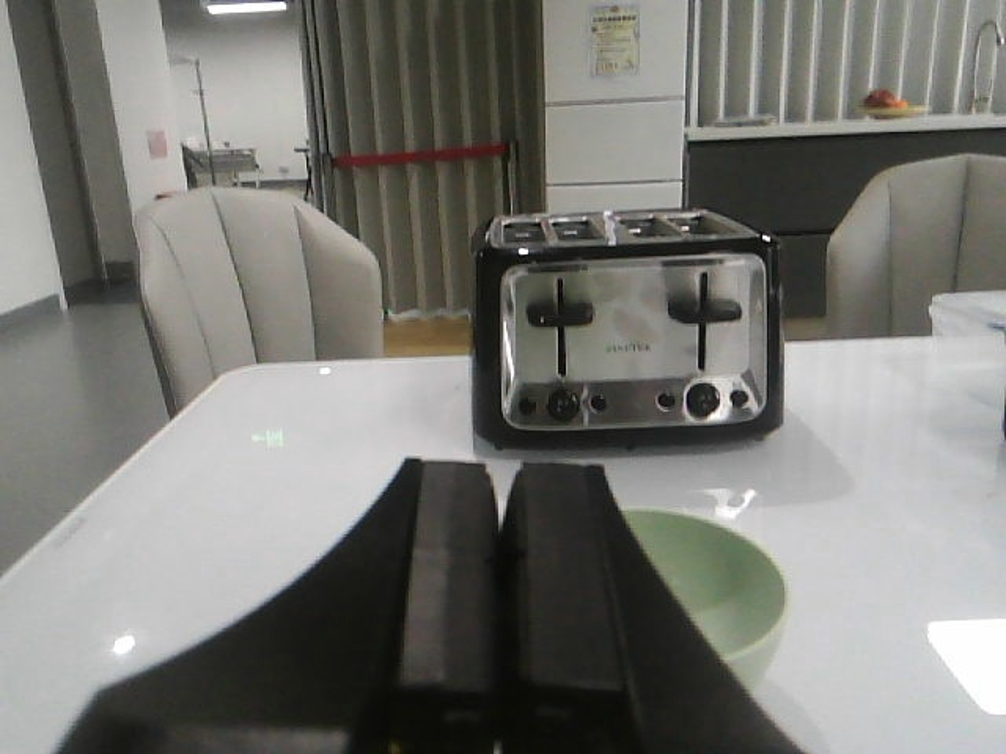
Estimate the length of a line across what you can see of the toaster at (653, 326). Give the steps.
Physical size ≈ 24.9 cm
Endpoints: (473, 331), (780, 324)
Size in pixels = √((780 - 473)² + (331 - 324)²) = 307 px
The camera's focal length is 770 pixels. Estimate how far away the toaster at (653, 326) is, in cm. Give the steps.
Distance from the camera = focal length · physical size / size in pixels = 770 · 24.9 / 307 = 62.5 cm
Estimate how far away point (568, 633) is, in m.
0.079
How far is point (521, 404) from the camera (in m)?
0.645
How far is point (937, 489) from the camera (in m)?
0.570
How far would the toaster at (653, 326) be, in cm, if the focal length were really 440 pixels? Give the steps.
Distance from the camera = focal length · physical size / size in pixels = 440 · 24.9 / 307 = 35.7 cm
